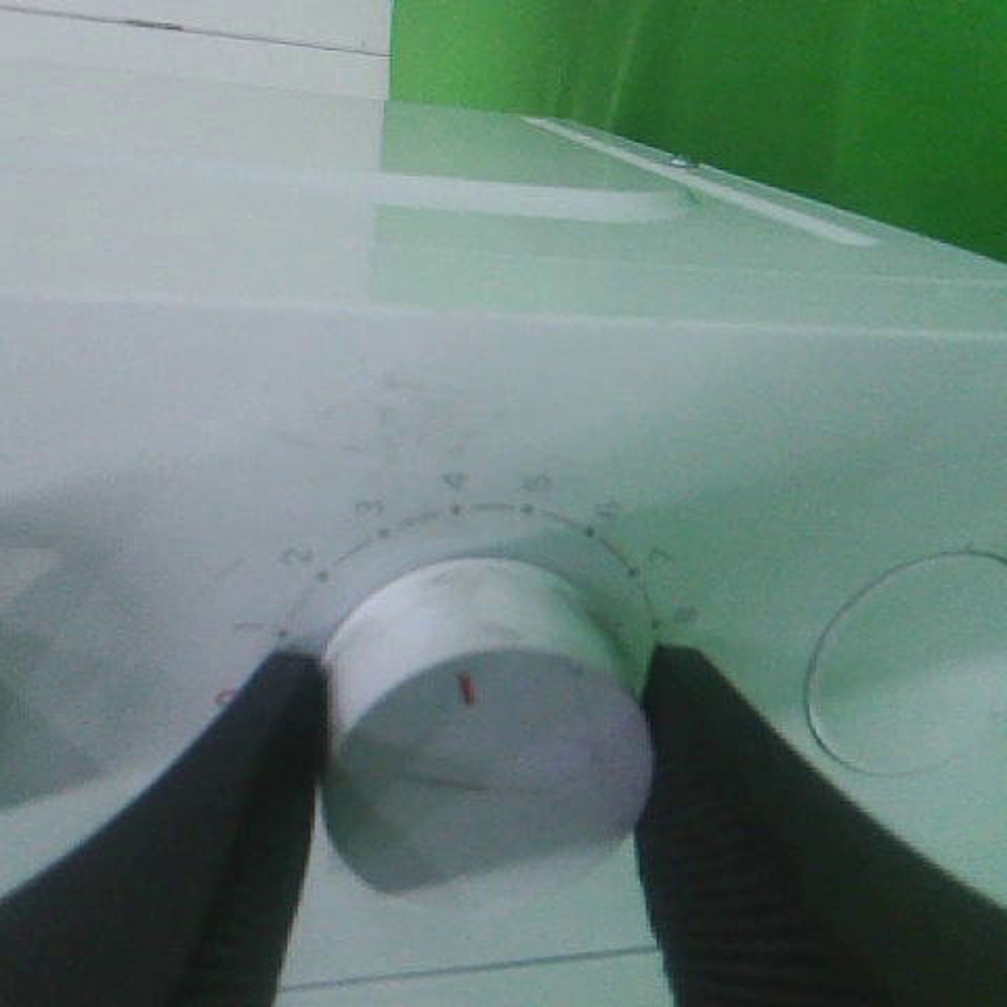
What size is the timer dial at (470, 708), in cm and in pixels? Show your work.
True size ≈ 3.2 cm
Edge pixels: (437, 565), (507, 866)
Size in the image = √((507 − 437)² + (866 − 565)²) = 309 px
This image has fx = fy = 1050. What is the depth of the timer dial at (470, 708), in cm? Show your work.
Depth = focal length × true size / size in the image = 1050 × 3.2 / 309 = 10.9 cm
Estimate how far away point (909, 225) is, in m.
0.206
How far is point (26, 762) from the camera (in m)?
0.116
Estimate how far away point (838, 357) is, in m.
0.118
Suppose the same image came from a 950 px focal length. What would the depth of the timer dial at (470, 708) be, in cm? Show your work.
Depth = focal length × true size / size in the image = 950 × 3.2 / 309 = 9.8 cm
